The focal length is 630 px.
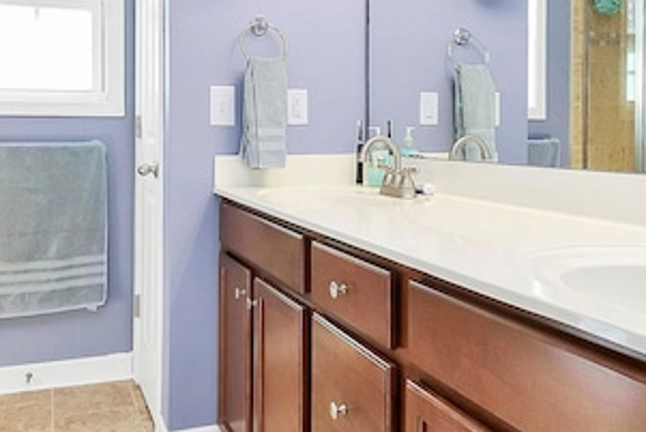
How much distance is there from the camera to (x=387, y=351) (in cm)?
113

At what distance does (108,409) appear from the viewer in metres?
2.46

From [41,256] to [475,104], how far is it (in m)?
1.74

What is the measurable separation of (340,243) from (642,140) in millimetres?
657

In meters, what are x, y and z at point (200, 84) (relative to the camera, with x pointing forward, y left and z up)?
(1.95, 0.39, 0.42)

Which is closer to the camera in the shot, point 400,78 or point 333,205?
point 333,205

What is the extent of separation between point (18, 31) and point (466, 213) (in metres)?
1.95

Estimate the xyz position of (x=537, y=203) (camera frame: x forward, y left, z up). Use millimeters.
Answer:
(1618, -520, 40)

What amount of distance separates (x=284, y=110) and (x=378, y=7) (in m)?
0.50

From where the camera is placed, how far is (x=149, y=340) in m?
2.38

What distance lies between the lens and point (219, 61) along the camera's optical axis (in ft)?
6.46

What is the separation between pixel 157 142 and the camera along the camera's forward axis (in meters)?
2.09

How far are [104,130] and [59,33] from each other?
0.44 m

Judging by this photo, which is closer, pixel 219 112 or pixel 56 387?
pixel 219 112

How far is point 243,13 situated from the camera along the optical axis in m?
1.98

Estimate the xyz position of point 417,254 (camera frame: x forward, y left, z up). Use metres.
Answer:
(1.01, -0.14, -0.05)

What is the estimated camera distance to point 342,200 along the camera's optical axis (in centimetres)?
180

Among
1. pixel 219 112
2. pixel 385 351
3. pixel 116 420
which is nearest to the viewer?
pixel 385 351

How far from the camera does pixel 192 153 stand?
1.99 meters

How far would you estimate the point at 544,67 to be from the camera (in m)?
1.59

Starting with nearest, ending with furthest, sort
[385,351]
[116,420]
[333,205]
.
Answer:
1. [385,351]
2. [333,205]
3. [116,420]

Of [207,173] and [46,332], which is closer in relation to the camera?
[207,173]

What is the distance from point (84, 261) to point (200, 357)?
2.49 feet
